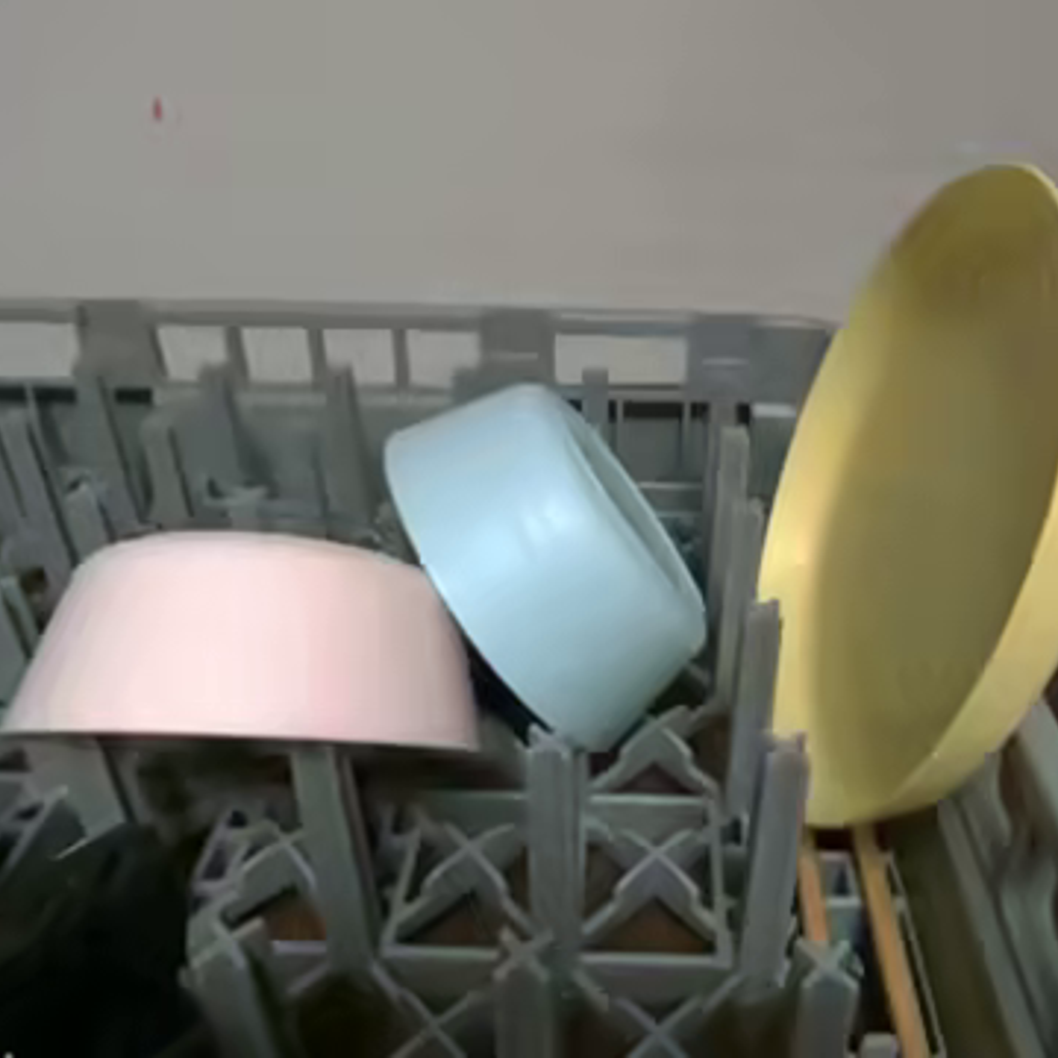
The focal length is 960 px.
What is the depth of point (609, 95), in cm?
52.9
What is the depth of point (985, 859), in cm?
22.5
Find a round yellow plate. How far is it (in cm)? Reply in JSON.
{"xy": [962, 504], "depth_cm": 26.9}
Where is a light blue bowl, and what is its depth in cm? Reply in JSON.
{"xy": [551, 559], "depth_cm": 24.7}
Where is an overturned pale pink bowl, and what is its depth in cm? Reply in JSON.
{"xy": [245, 639], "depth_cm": 21.1}
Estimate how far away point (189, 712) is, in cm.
19.7
